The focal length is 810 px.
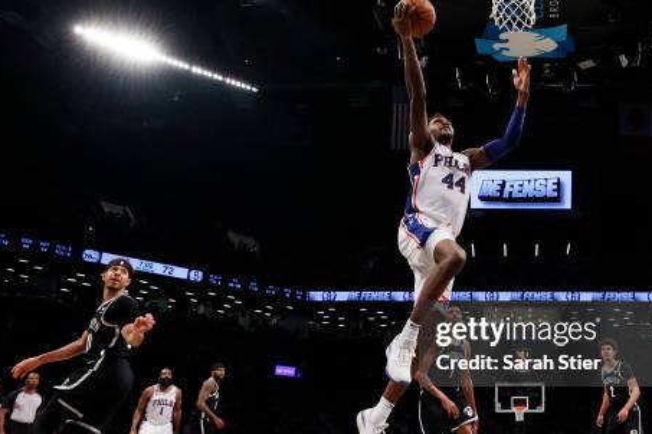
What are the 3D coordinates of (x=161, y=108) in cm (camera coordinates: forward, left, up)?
(2625, 529, 350)

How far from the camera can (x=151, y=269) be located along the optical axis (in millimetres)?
27136

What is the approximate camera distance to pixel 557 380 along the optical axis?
24283 mm

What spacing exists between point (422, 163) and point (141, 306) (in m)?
25.3

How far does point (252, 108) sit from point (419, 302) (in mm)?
21370

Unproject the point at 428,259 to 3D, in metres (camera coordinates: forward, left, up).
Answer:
(5.33, -0.68, -0.28)

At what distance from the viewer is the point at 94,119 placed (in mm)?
26370

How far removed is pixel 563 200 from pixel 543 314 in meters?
4.20

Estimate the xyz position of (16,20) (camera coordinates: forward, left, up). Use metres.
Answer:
(20.35, 7.68, 4.87)

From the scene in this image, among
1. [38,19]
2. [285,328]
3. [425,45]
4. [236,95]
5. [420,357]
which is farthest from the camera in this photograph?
[285,328]

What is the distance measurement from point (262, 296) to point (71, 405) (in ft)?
82.1

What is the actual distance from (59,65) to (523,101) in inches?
775

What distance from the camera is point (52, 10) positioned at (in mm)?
20188

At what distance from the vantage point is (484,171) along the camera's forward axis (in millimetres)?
29000

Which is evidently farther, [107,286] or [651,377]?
[651,377]

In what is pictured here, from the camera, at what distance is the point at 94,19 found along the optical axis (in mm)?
21098

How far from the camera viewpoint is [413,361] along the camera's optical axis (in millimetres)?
5672

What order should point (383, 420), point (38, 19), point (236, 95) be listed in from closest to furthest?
point (383, 420) < point (38, 19) < point (236, 95)

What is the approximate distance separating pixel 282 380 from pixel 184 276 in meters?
7.52

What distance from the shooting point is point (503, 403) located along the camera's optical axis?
72.5ft

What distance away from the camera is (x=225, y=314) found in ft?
103

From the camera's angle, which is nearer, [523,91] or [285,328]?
[523,91]

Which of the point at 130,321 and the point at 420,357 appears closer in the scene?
the point at 130,321
